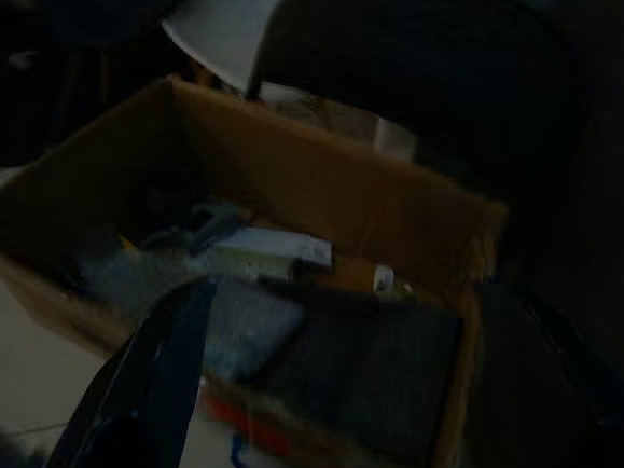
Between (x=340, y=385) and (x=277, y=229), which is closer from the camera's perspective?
(x=340, y=385)

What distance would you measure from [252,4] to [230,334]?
0.70 meters

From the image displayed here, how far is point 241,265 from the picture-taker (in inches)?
22.56

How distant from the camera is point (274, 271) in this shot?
0.57m

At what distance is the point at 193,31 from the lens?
821mm

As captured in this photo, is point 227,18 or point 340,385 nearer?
point 340,385

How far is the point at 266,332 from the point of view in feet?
1.46

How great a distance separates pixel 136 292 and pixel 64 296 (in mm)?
85

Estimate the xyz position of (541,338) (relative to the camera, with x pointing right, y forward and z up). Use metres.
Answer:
(0.042, 0.080, -0.019)

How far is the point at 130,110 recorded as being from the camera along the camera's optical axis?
527 mm

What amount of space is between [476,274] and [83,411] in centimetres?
44.3

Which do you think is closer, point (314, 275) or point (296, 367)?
point (296, 367)

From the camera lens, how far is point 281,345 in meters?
0.44

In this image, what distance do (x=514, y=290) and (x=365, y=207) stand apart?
0.46 m

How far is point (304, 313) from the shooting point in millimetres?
468

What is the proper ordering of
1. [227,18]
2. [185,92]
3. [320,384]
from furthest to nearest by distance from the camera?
[227,18] → [185,92] → [320,384]

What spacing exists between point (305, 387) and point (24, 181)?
0.34 m

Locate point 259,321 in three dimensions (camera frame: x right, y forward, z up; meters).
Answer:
(-0.055, 0.453, -0.090)

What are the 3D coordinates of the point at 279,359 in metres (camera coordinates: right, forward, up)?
(-0.031, 0.427, -0.122)

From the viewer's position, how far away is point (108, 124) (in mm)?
507

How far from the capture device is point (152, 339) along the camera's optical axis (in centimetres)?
8.0

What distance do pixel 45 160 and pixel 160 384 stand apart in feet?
1.50

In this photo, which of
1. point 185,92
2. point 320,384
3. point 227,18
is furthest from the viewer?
point 227,18
